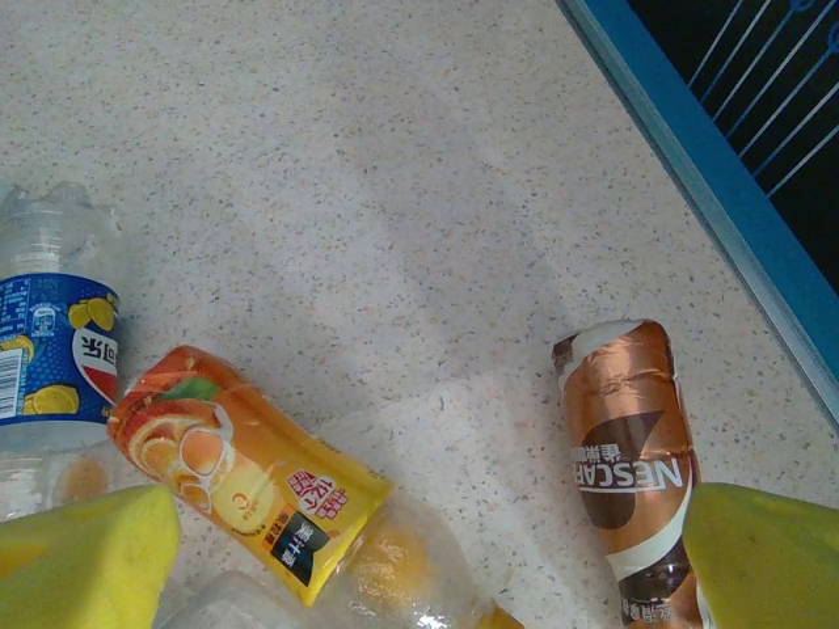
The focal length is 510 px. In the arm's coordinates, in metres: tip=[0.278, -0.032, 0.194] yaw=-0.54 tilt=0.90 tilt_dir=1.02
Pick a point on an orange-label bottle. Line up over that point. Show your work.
Orange-label bottle: at (243, 486)
Going straight down, the gripper lands at: (425, 540)
Gap right in the picture ≈ -0.076 m
Gap up in the picture ≈ 0.021 m
Picture right, in the arm's axes = (cos(yaw), sin(yaw)) = (cos(-0.54), sin(-0.54)) = (0.858, -0.514)
Picture up, in the arm's axes = (-sin(yaw), cos(yaw)) = (0.514, 0.858)
Move = gap right · picture right + gap up · picture up = -0.076 · (0.858, -0.514) + 0.021 · (0.514, 0.858) = (-0.054, 0.057) m
Goal = tip + move = (0.278, -0.032) + (-0.054, 0.057) = (0.224, 0.025) m
Length of the move = √((-0.054)² + 0.057²) = 0.079 m
Lined up before the move (within 0.02 m)? 0.079 ≥ 0.02, so no
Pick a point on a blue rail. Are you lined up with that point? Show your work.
Blue rail: at (695, 172)
Going straight down, the gripper lands at: (425, 540)
Gap right in the picture ≈ 0.190 m
Gap up in the picture ≈ 0.233 m
Picture right, in the arm's axes = (cos(yaw), sin(yaw)) = (cos(-0.54), sin(-0.54)) = (0.858, -0.514)
Picture up, in the arm's axes = (-sin(yaw), cos(yaw)) = (0.514, 0.858)
Move = gap right · picture right + gap up · picture up = 0.190 · (0.858, -0.514) + 0.233 · (0.514, 0.858) = (0.283, 0.102) m
Goal = tip + move = (0.278, -0.032) + (0.283, 0.102) = (0.561, 0.070) m
Length of the move = √(0.283² + 0.102²) = 0.301 m
Lined up (within 0.02 m)? 0.301 ≥ 0.02, so no
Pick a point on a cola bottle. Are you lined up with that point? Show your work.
Cola bottle: at (46, 355)
Going straight down, the gripper lands at: (425, 540)
Gap right in the picture ≈ -0.179 m
Gap up in the picture ≈ 0.081 m
Picture right, in the arm's axes = (cos(yaw), sin(yaw)) = (cos(-0.54), sin(-0.54)) = (0.858, -0.514)
Picture up, in the arm's axes = (-sin(yaw), cos(yaw)) = (0.514, 0.858)
Move = gap right · picture right + gap up · picture up = -0.179 · (0.858, -0.514) + 0.081 · (0.514, 0.858) = (-0.112, 0.162) m
Goal = tip + move = (0.278, -0.032) + (-0.112, 0.162) = (0.166, 0.130) m
Length of the move = √((-0.112)² + 0.162²) = 0.197 m
Lined up (within 0.02 m)? 0.197 ≥ 0.02, so no
